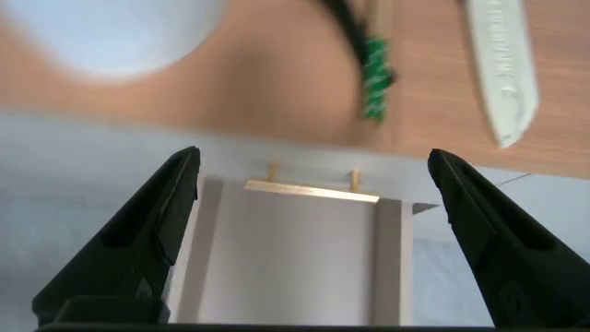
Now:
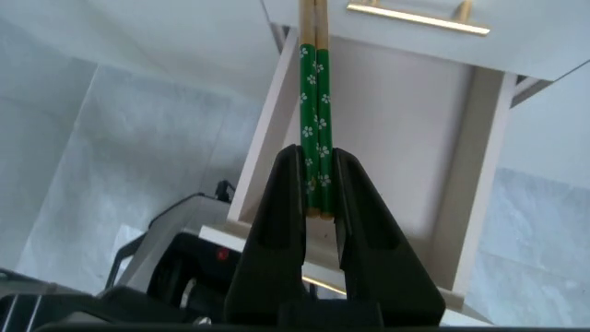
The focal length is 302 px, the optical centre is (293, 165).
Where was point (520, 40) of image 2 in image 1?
[407, 197]
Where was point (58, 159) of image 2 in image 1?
out of view
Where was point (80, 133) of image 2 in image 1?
out of view
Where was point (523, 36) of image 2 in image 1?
[408, 196]
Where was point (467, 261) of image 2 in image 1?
out of view
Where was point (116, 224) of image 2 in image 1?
out of view
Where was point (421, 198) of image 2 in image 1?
[354, 306]
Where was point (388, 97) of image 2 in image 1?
[306, 208]
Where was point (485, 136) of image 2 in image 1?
[398, 251]
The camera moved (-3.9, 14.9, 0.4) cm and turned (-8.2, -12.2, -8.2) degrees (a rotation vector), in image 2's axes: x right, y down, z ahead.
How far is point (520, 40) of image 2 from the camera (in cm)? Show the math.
Match in image 1: (407, 197)
Lens distortion: small
With the camera's turn undone = (407, 197) rotated by (8.2, 12.2, 8.2) degrees = (483, 177)
Disparity in y = 177 − 40 = 137 px
Pixels from centre = 177 − 165 = 12 px
Depth = (focal length × move down − pixels from centre × move ahead) / disparity = (302 × 14.9 − 12 × 0.4) / 137 = (4499.8 − 4.8) / 137 = 4495 / 137 = 32.8 cm
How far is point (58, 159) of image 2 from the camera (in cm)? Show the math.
Match in image 1: out of view, so can't triangulate
Estimated depth ≈ 106.6 cm
